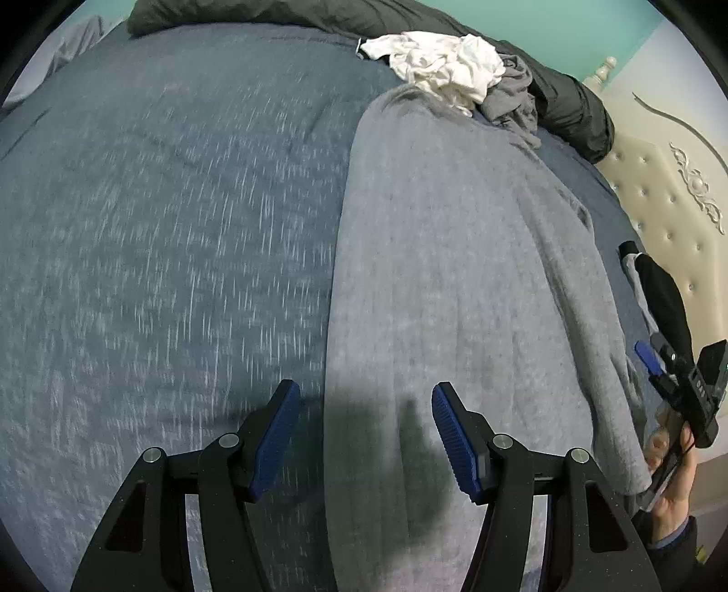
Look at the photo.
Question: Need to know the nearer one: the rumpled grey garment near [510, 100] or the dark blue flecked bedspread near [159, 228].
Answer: Should be the dark blue flecked bedspread.

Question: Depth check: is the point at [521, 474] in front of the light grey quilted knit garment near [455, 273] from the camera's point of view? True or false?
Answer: True

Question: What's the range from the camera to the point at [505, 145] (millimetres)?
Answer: That's 374 mm.

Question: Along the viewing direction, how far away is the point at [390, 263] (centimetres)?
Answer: It's roughly 19.7 cm from the lens.

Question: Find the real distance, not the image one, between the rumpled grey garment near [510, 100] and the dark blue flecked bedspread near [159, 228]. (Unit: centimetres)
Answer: That's roughly 73.8 cm.

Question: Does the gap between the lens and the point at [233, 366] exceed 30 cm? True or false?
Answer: False

